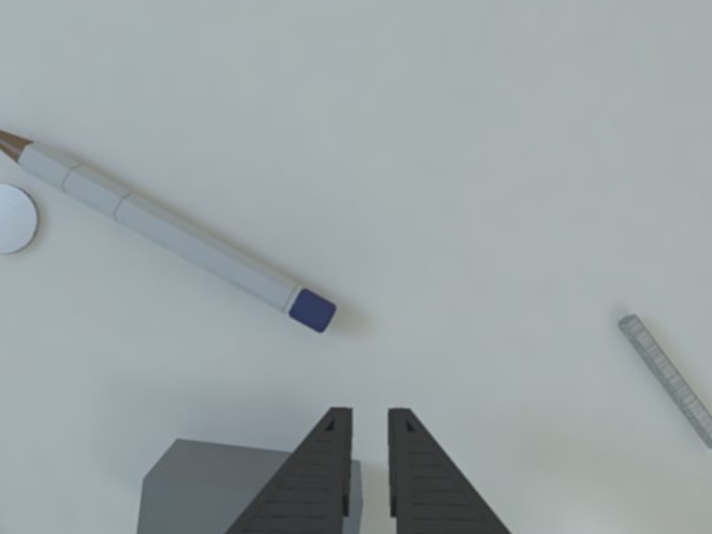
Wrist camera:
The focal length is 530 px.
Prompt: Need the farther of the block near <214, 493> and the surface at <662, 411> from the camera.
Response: surface at <662, 411>

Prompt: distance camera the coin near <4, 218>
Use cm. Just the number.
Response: 17

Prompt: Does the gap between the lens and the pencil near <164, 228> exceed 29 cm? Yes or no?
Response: No.

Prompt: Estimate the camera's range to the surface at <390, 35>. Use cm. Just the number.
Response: 17

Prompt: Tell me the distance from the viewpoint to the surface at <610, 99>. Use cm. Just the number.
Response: 17

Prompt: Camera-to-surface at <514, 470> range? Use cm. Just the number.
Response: 18

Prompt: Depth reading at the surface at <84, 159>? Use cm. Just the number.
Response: 17

